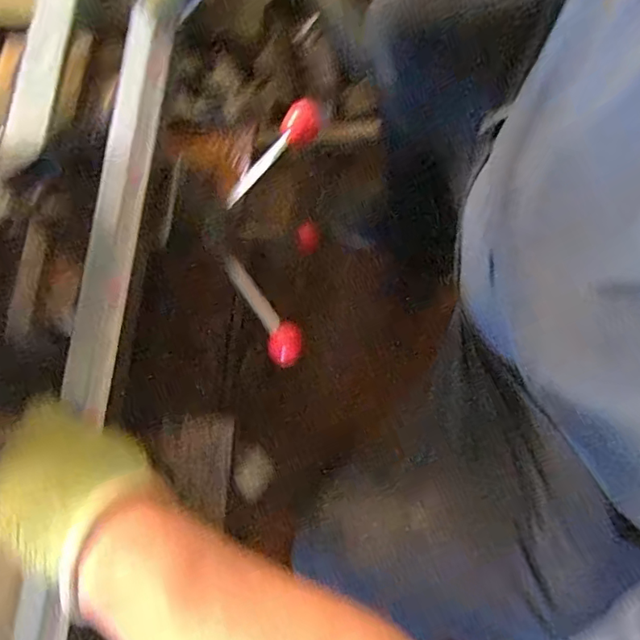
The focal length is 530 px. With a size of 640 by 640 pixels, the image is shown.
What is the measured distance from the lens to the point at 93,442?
380mm

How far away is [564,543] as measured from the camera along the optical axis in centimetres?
39.7

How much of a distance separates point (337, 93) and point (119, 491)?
3.088ft

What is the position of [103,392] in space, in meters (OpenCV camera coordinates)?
(-0.167, 0.056, 0.410)

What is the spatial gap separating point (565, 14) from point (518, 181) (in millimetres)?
114

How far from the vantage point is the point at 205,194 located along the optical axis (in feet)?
2.35

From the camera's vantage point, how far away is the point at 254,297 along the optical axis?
53.9 centimetres

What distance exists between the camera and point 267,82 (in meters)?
0.98

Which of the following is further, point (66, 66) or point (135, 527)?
point (66, 66)

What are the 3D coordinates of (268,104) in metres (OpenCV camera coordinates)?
(-0.098, -0.408, 1.003)

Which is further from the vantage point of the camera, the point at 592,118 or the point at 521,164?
the point at 521,164

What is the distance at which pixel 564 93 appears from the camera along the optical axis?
1.135ft

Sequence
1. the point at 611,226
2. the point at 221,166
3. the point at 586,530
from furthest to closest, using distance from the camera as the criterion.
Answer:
the point at 221,166 > the point at 586,530 > the point at 611,226

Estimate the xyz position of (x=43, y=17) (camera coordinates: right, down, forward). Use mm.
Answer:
(-279, -306, 536)

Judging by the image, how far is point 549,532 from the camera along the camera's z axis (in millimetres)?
406

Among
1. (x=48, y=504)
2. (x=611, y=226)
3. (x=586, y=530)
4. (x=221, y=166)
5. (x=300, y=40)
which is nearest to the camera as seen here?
(x=611, y=226)

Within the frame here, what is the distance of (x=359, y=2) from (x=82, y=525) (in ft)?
3.33

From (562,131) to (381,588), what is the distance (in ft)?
1.19

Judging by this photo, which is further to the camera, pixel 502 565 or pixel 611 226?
pixel 502 565

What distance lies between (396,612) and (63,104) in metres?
0.54

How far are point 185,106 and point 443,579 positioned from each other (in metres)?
0.83

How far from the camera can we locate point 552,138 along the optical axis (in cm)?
36.0

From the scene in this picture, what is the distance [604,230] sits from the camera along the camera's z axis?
0.30m
